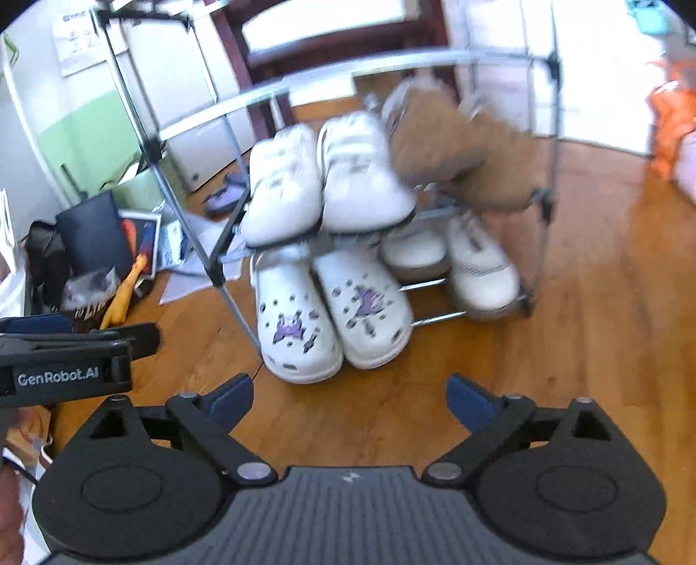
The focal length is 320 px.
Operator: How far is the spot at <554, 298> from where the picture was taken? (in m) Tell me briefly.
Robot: 0.410 m, roughly.
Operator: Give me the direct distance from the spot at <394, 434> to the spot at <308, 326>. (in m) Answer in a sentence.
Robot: My estimate is 0.164 m.
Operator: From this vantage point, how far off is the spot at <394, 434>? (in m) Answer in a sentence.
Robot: That's 0.335 m.
